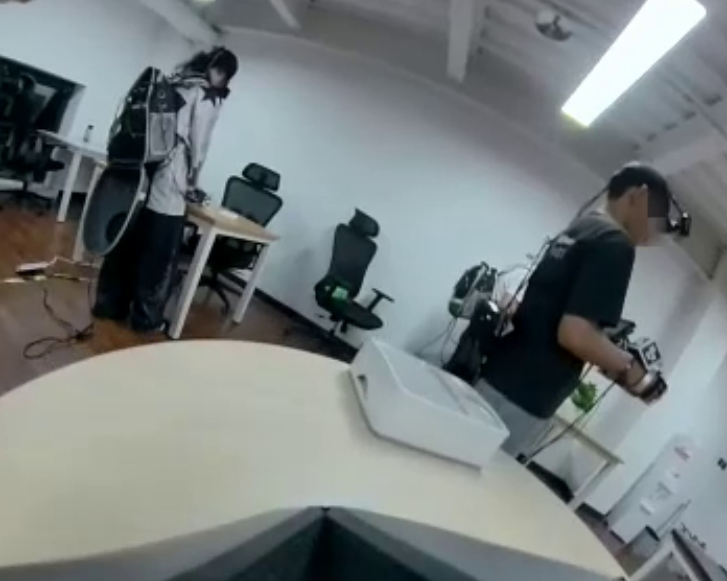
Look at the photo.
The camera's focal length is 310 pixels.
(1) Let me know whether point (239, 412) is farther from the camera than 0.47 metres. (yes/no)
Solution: no
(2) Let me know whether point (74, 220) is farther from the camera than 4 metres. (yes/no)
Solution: no
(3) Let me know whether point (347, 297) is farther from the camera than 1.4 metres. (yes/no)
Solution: yes
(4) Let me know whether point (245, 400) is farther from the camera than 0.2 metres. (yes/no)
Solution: yes
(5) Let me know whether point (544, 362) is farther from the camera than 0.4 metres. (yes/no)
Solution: yes
